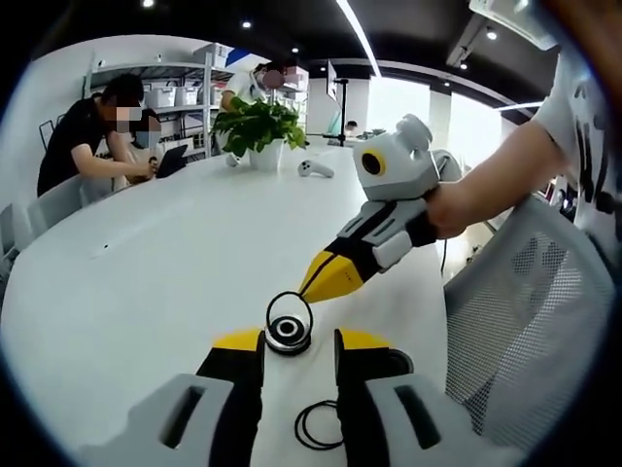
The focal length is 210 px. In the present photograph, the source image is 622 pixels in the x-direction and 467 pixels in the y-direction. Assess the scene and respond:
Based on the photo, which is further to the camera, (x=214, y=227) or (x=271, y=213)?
(x=271, y=213)

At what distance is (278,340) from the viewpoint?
0.165 metres

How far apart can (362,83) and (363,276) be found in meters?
5.555

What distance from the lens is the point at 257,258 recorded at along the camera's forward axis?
296 mm

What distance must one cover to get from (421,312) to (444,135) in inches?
211.40

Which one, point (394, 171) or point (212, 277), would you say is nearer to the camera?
point (394, 171)

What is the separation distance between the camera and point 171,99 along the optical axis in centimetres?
137.7

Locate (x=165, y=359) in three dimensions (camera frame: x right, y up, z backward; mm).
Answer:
(-143, -121, -142)

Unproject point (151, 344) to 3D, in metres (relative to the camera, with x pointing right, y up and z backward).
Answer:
(-0.170, -0.115, -0.151)

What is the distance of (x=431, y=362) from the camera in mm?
155

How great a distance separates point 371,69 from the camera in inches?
138.94

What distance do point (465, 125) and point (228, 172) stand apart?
5403mm

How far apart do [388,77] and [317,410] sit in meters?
5.714

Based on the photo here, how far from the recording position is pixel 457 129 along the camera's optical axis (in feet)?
11.498

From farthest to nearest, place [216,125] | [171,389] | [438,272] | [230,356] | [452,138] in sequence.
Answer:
1. [452,138]
2. [216,125]
3. [438,272]
4. [230,356]
5. [171,389]

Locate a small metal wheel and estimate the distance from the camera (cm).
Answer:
(289,333), 17.1 cm

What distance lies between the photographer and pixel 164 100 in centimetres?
130.3

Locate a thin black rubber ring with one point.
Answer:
(293,293)

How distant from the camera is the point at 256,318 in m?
0.204
